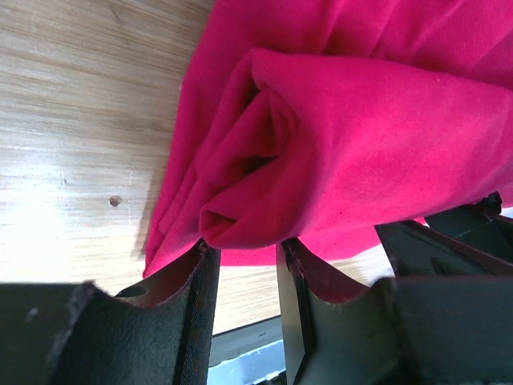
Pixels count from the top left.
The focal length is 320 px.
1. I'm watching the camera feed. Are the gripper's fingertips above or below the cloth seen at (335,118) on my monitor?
below
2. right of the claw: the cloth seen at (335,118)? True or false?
true
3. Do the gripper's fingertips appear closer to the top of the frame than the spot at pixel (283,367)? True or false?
true
